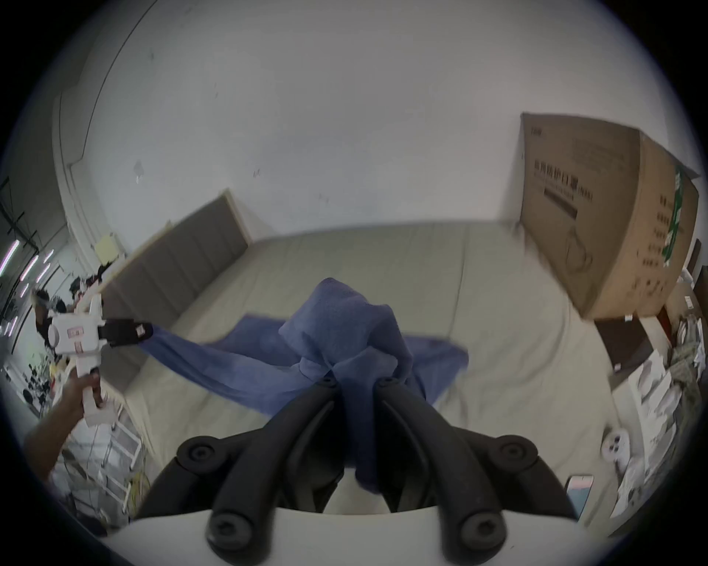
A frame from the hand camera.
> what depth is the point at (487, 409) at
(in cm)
27.5 cm
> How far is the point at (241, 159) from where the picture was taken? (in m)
0.877 m
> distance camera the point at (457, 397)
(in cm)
31.2 cm
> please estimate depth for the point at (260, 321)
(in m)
0.578 m
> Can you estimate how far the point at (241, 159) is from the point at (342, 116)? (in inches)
23.1 in
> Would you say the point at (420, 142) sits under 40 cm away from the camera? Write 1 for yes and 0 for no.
0
